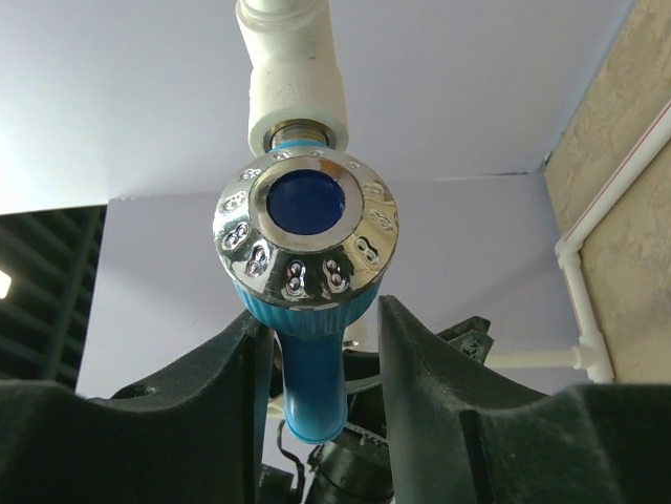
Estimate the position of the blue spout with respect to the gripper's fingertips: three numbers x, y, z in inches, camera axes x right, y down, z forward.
(-0.1, 0.7, -1.1)
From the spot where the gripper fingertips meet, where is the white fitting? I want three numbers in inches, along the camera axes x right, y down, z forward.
(-0.4, -3.1, 0.4)
